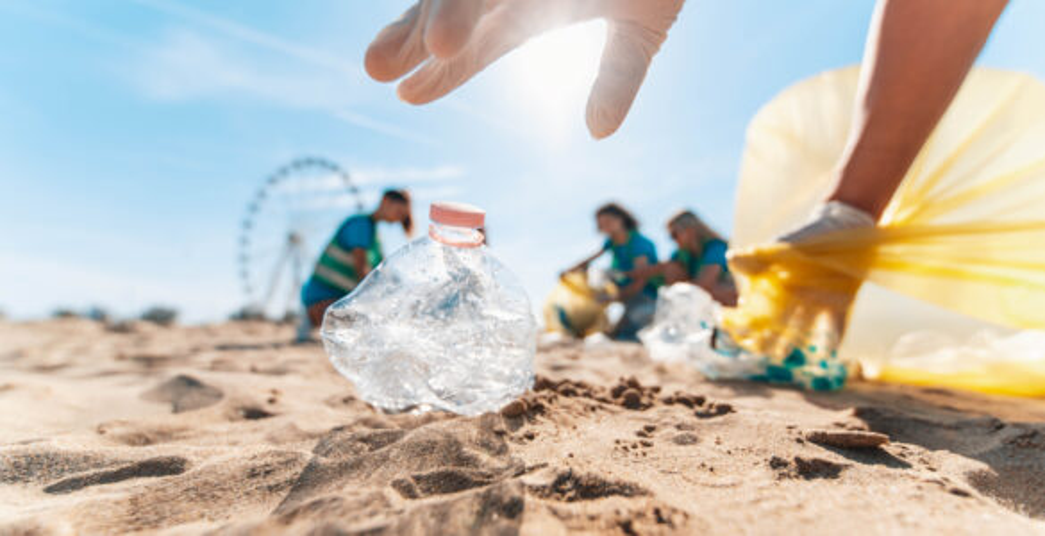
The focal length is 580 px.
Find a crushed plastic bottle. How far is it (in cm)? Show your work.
Pixel: (436, 324)
Edge pixels: (343, 374), (517, 281)
Apparent size = √((517 − 343)² + (374 − 281)²) = 197 px
True size ≈ 11.7 cm
Distance from the camera = focal length × true size ÷ apparent size = 580 × 11.7 ÷ 197 = 34.4 cm
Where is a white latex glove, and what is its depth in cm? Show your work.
Pixel: (829, 222)
Edge pixels: (777, 238), (870, 215)
Apparent size = √((870 − 777)² + (238 − 215)²) = 96 px
True size ≈ 6.9 cm
Distance from the camera = focal length × true size ÷ apparent size = 580 × 6.9 ÷ 96 = 41.7 cm
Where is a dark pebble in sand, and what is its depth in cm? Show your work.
Pixel: (847, 438)
Edge pixels: (806, 436), (888, 440)
Apparent size = √((888 − 806)² + (440 − 436)²) = 82 px
True size ≈ 3.8 cm
Distance from the camera = focal length × true size ÷ apparent size = 580 × 3.8 ÷ 82 = 26.9 cm
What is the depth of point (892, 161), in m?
0.404
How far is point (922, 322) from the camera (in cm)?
52.2
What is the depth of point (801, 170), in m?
0.614
